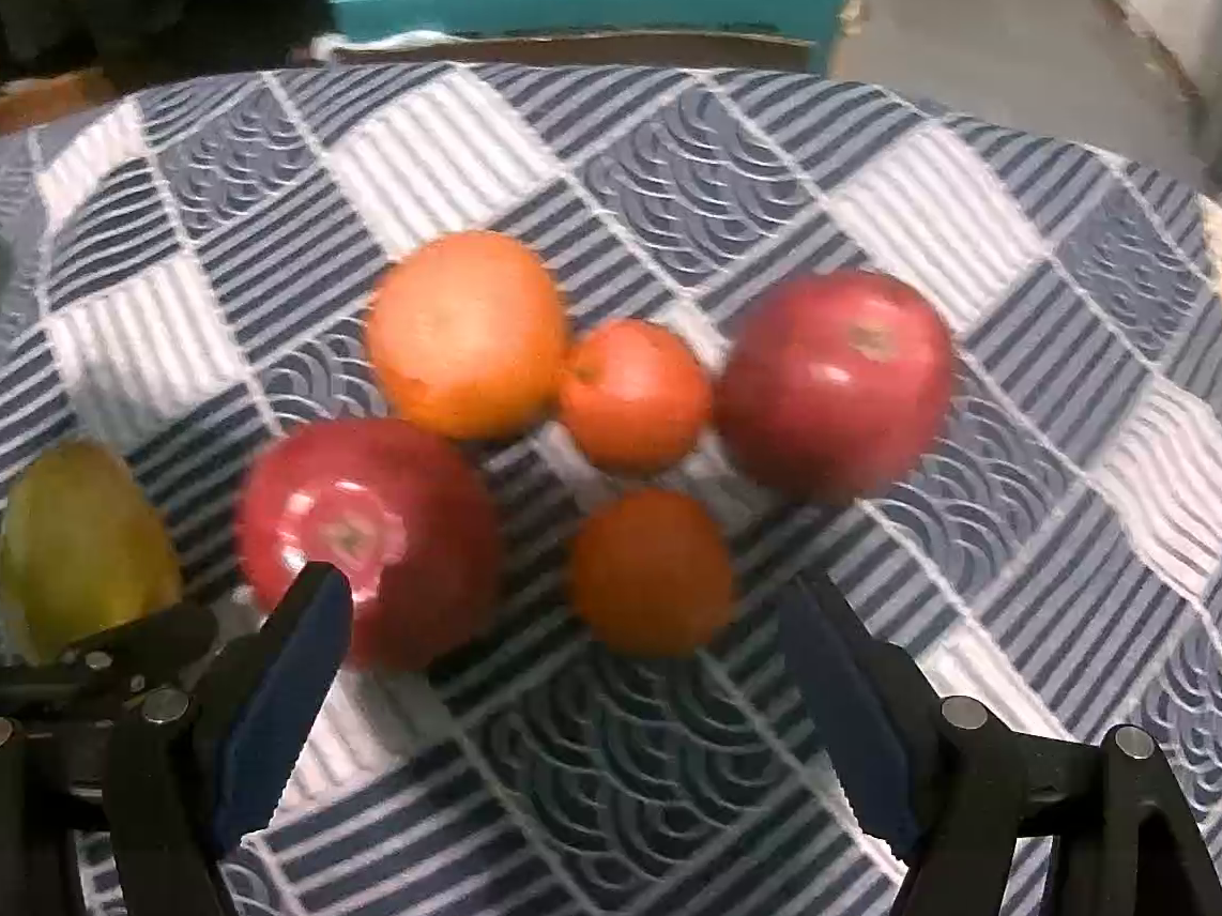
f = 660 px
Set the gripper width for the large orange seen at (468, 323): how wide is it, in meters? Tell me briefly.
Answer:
The large orange seen at (468, 323): about 0.057 m.
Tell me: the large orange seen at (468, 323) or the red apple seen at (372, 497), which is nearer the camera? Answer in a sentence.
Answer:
Pretty sure it's the red apple.
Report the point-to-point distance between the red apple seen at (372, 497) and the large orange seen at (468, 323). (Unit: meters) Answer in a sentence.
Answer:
I'd say 0.055 m.
